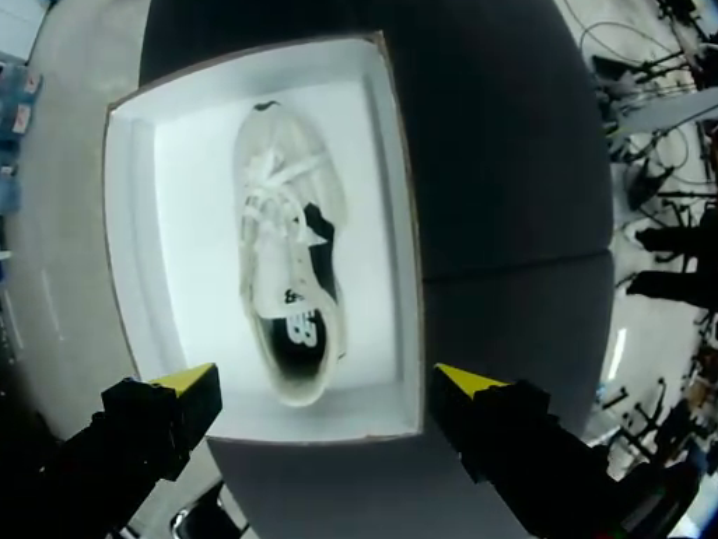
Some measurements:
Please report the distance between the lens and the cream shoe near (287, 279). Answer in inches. 9.2 inches
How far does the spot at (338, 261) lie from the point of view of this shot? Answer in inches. 12.9 inches
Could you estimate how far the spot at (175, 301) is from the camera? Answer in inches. 12.8 inches
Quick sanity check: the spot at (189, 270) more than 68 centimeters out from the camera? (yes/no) no
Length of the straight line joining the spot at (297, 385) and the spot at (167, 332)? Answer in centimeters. 19.4 centimeters
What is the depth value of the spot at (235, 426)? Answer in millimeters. 273 millimeters
